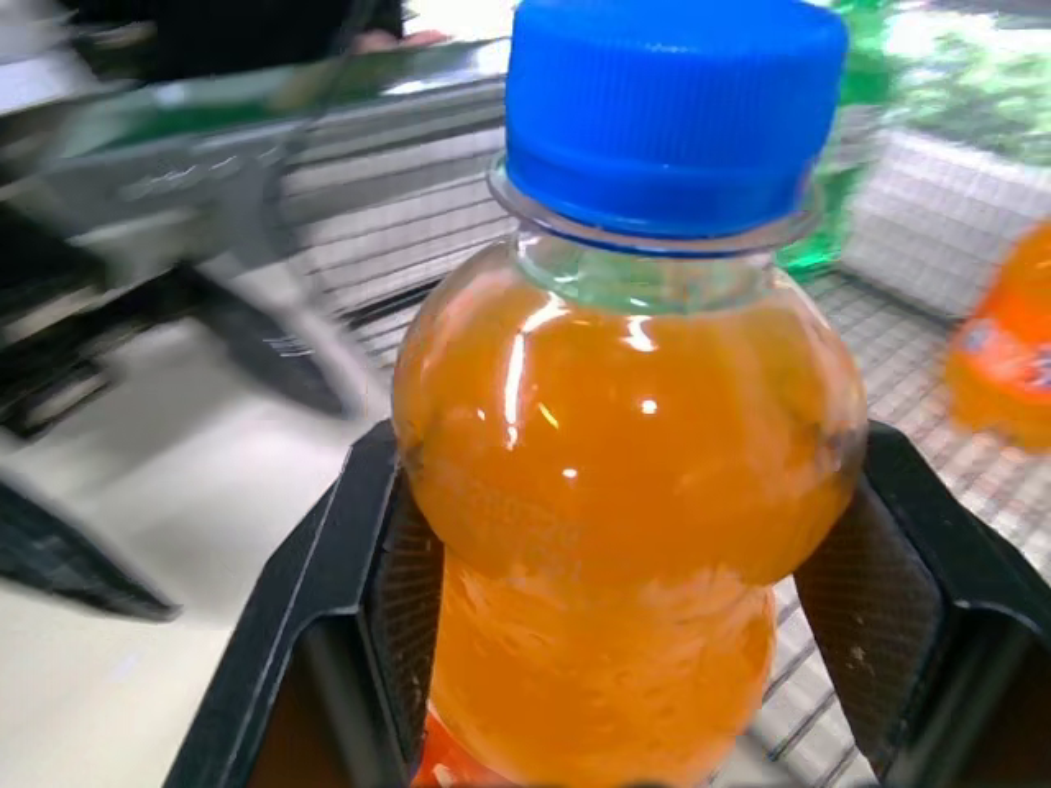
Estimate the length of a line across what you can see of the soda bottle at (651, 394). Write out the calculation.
Real size ≈ 5.2 cm
Edges: (393, 394), (864, 394)
Size in the image = 864 - 393 = 471 px
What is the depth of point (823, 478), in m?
0.066
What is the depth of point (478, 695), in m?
0.094
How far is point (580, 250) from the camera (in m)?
0.062
